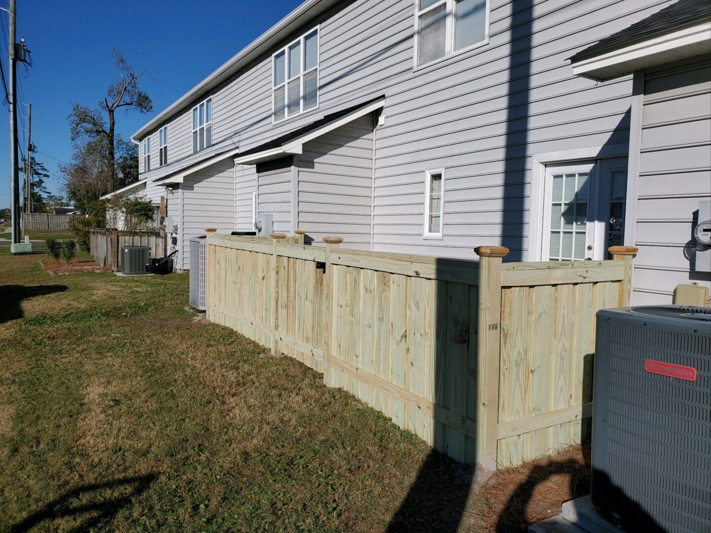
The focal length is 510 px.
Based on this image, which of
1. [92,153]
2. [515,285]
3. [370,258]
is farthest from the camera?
[92,153]

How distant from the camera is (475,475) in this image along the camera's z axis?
3521mm

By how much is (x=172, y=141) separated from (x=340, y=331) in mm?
19715

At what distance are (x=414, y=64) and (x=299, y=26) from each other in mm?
4548

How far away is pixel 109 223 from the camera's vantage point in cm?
2572

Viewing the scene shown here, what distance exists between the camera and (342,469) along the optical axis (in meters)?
3.70

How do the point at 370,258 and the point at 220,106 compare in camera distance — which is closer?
the point at 370,258

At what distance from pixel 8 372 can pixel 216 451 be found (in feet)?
11.7

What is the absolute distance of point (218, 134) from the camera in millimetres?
17453

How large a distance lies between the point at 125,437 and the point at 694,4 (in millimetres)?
5573

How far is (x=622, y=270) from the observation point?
4.11 m

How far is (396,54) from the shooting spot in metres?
9.28

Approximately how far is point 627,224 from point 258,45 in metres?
11.6

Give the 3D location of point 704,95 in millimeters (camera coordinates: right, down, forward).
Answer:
(2478, -1219, 3633)

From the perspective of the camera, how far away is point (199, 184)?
52.7ft

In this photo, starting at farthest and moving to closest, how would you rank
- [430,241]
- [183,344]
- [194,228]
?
[194,228] → [430,241] → [183,344]

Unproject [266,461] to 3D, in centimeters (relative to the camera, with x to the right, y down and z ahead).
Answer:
(-66, 146, 382)

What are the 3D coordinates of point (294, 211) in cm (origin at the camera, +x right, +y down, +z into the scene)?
(-111, -100, 924)

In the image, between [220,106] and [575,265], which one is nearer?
[575,265]

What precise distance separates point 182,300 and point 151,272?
5892 mm

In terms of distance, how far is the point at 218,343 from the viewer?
733cm

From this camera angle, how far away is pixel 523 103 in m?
6.91

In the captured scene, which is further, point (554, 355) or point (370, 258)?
point (370, 258)
